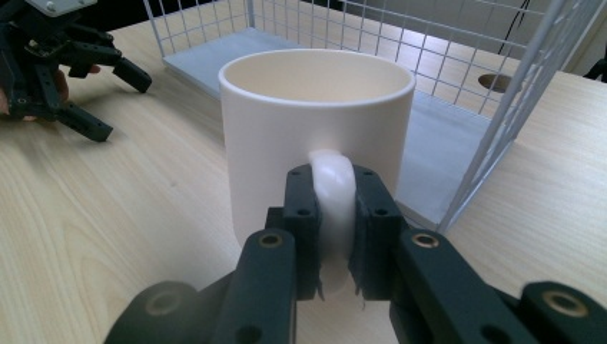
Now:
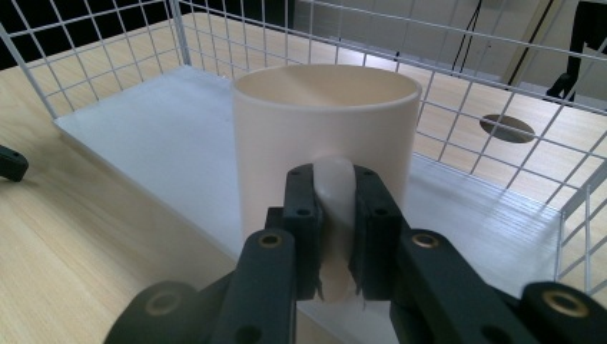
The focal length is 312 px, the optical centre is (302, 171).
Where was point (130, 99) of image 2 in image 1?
[212, 47]
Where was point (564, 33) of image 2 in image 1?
out of view
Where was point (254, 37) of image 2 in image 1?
[304, 8]
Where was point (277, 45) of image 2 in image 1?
[320, 14]
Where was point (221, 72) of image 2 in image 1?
[277, 33]
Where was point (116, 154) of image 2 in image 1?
[206, 78]
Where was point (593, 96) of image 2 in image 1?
out of view
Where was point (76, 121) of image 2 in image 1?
[177, 58]
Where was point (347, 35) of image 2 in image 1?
[399, 16]
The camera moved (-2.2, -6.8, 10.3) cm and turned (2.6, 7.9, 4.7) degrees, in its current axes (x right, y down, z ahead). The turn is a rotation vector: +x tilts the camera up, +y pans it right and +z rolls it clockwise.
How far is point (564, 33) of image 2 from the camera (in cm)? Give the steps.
Match in image 1: out of view, so can't triangulate
Depth ~ 116.4 cm
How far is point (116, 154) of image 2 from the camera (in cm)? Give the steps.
Match in image 1: (206, 78)
Lens distortion: small
Corrected for the turn = (206, 78) rotated by (-2.6, -7.9, -4.7) degrees = (151, 99)
Parallax in y = 99 - 154 = -55 px
Pixels from centre = 99 - 171 = -72 px
Depth = (focal length * move down - pixels from centre * move ahead) / parallax = (312 * (-6.8) - (-72) * 10.3) / (-55) = (-2121.6 - (-741.6)) / (-55) = -1380 / (-55) = 25.1 cm
